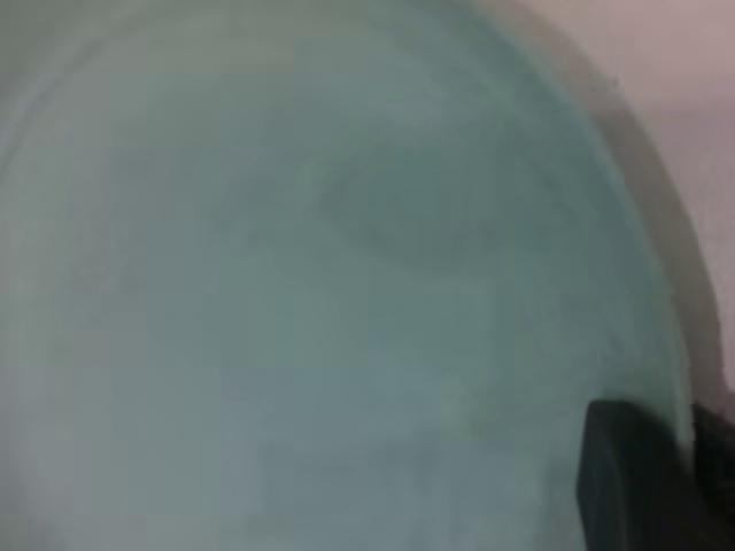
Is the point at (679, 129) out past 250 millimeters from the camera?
nope
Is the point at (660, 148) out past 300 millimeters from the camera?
nope
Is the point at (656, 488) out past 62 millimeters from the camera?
yep
